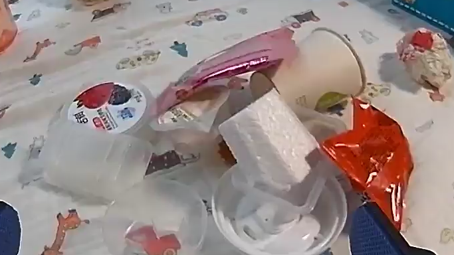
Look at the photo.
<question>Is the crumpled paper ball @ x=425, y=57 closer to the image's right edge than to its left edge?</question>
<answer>yes</answer>
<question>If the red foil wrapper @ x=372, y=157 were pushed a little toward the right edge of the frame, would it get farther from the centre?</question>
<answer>yes</answer>
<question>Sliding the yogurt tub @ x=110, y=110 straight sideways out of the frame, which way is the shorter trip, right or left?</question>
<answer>left</answer>
